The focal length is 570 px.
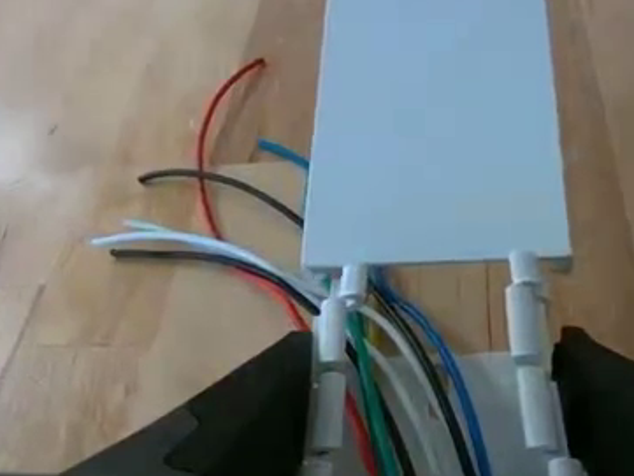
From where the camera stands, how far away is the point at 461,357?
134 millimetres

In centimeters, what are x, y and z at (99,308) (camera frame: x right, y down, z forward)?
(-6.4, 2.1, 17.6)

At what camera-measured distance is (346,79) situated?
0.122 m

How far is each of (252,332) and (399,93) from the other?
3.01 inches

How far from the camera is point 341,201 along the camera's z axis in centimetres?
10.9

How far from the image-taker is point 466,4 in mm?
123

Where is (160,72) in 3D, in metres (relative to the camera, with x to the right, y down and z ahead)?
(-0.062, -0.066, 0.239)

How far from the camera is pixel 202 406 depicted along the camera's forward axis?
7.5 centimetres

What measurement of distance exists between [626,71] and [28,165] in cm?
21.5

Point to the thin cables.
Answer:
(380, 397)

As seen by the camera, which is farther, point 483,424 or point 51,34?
point 51,34

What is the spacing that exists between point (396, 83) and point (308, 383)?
0.208ft

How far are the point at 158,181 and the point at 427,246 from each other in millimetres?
127

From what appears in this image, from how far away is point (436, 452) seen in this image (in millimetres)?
122

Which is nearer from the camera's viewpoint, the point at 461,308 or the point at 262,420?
the point at 262,420

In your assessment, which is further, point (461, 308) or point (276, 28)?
point (276, 28)

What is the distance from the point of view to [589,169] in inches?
6.26

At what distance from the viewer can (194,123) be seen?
21.5cm
